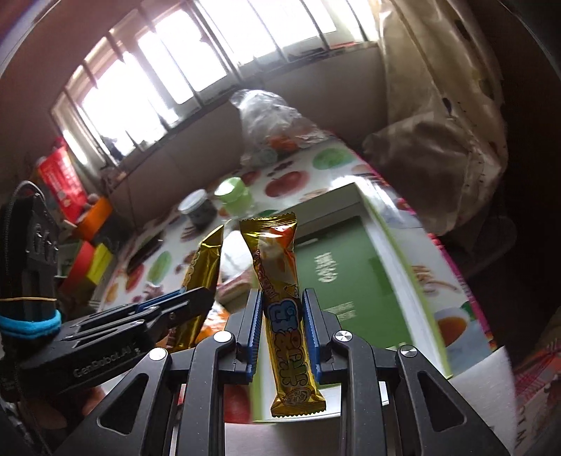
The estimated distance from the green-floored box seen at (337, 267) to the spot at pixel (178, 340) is 0.173 m.
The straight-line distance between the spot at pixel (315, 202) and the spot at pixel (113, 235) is 0.805 m.
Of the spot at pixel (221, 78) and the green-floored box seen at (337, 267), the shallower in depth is the green-floored box seen at (337, 267).
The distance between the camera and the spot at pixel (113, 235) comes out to 0.666 m.
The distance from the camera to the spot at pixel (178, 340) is 0.131 m.
